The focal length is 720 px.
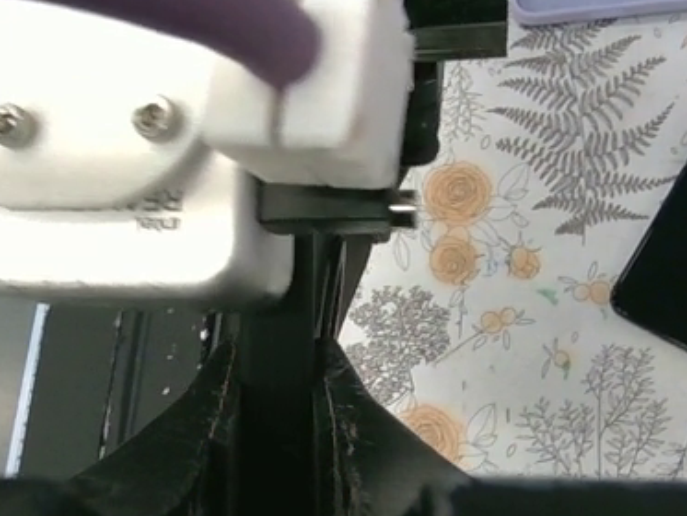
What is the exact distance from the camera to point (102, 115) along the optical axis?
0.08 meters

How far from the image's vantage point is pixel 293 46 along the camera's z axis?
63 millimetres

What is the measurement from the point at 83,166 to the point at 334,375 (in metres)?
0.05

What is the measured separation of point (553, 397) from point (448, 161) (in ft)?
0.49

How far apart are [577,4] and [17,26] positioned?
0.42 meters

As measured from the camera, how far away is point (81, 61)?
3.36 inches

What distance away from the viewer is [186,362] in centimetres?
45.4

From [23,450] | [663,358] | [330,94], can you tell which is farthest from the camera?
[23,450]

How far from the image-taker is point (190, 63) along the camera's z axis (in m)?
0.08

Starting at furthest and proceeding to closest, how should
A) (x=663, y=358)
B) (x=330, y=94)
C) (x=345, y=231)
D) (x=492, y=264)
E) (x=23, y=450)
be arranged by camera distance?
1. (x=23, y=450)
2. (x=492, y=264)
3. (x=663, y=358)
4. (x=345, y=231)
5. (x=330, y=94)

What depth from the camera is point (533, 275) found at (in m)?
0.42

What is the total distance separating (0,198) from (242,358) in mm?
46

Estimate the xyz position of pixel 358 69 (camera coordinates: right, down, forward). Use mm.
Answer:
(1, -17, 66)

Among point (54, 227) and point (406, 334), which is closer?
point (54, 227)

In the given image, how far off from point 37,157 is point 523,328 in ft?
1.19

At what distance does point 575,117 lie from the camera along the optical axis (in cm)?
43.8

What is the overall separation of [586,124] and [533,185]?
0.05 m

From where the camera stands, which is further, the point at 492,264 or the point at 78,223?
the point at 492,264

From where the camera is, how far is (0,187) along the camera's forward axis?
86mm

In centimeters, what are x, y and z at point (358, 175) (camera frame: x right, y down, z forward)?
(0.1, -0.9, 7.8)

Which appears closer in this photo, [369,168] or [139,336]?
[369,168]

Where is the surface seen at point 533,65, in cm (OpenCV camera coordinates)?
(11.4, -11.7, 45.0)

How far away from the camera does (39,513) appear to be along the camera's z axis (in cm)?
3.3
